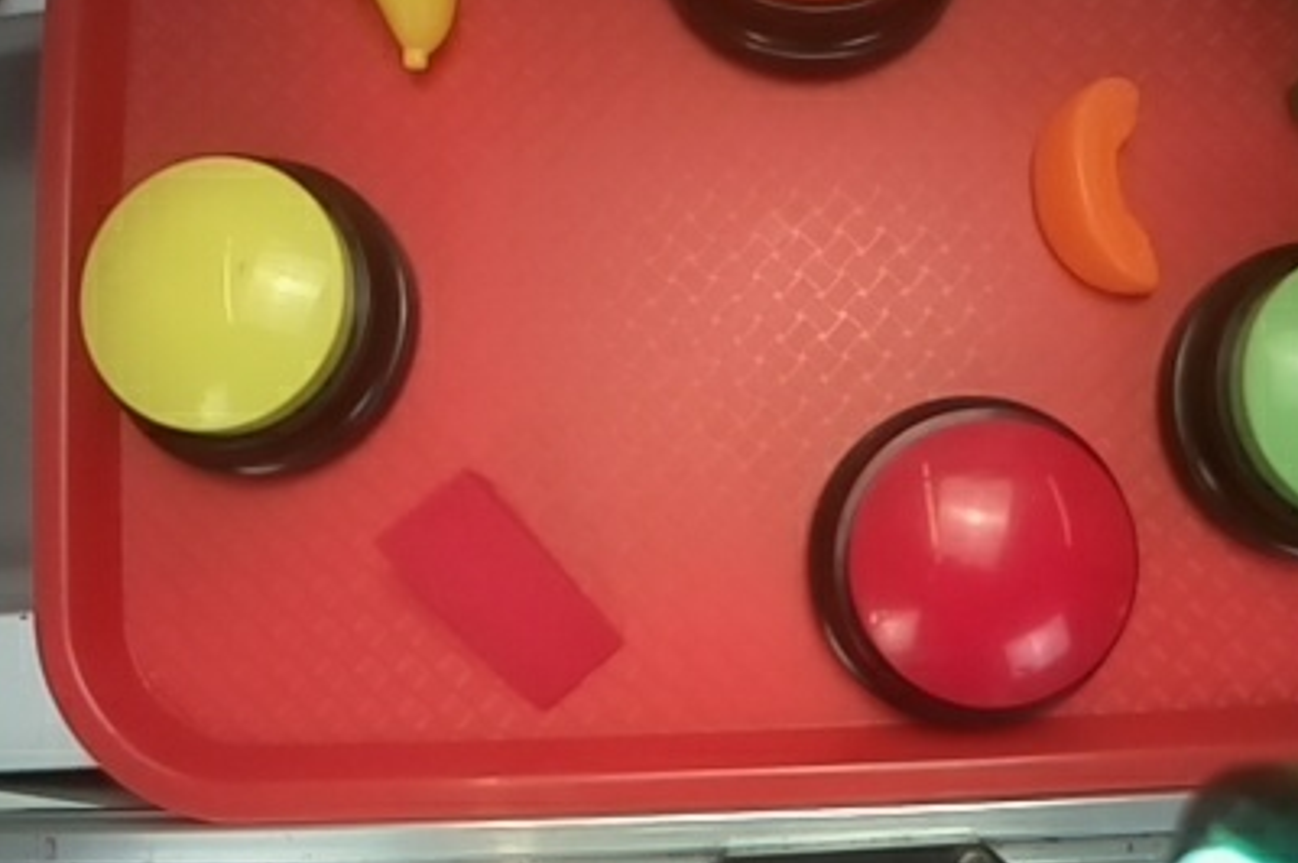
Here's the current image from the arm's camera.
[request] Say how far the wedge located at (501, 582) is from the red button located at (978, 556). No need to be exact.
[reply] 12 cm
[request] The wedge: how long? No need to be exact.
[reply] 6 cm
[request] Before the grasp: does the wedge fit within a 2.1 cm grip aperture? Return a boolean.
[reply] False
